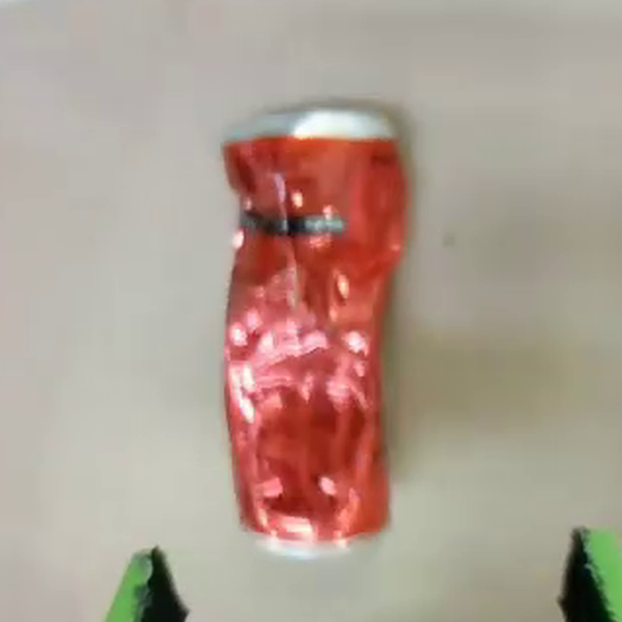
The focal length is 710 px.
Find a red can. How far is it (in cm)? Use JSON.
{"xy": [316, 176], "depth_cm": 18.4}
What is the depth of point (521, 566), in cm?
26.0
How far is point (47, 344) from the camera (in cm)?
26.3
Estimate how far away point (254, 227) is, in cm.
19.4
